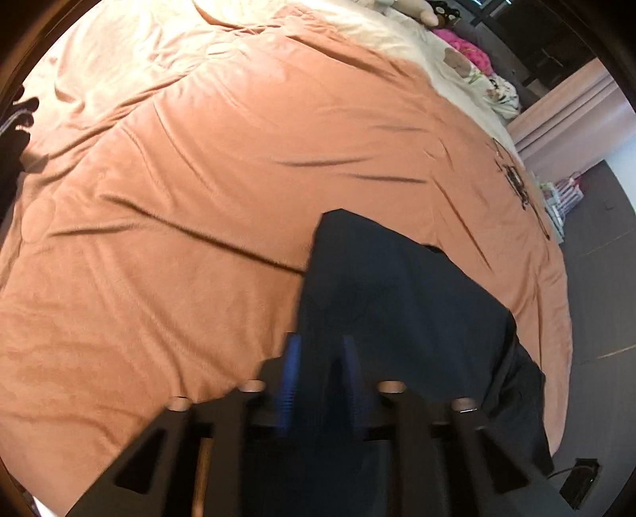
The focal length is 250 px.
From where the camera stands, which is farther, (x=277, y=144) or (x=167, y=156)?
(x=277, y=144)

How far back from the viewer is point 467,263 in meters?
0.282

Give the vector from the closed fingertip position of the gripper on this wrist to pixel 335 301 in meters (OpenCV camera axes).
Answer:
(0.010, -0.019, 0.012)

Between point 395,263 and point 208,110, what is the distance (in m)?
0.235

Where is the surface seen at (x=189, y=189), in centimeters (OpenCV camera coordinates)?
(-9.8, -6.6, 15.9)

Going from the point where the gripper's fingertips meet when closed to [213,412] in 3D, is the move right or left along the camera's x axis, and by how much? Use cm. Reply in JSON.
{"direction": "left", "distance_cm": 3.3}

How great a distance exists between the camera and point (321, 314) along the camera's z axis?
0.138 metres

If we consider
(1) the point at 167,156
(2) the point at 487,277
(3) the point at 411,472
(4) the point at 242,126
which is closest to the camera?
(3) the point at 411,472

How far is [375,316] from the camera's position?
15.4 cm

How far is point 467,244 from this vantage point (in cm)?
29.6

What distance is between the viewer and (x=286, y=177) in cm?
20.2

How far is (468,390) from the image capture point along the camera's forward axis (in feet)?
0.554

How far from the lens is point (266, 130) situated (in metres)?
0.211

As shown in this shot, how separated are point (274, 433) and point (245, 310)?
99mm

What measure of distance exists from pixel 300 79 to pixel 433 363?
37.3cm

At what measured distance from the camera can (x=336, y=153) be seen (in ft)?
0.776

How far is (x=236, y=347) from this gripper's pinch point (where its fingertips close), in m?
0.054

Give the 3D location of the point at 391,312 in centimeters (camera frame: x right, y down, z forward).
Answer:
(4.8, 2.5, 15.7)

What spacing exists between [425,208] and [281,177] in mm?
178

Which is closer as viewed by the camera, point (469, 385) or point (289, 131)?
point (469, 385)

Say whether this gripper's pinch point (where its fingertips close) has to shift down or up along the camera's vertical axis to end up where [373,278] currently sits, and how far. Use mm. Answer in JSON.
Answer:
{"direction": "up", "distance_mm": 33}

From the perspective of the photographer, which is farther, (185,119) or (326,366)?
(185,119)

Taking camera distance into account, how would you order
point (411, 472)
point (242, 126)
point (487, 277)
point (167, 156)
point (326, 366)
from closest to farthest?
1. point (411, 472)
2. point (326, 366)
3. point (167, 156)
4. point (242, 126)
5. point (487, 277)

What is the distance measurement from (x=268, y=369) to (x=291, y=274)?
0.303ft

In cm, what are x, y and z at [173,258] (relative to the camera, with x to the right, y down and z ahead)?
(-9.7, -1.1, 14.1)

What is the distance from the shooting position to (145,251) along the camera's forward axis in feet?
0.440
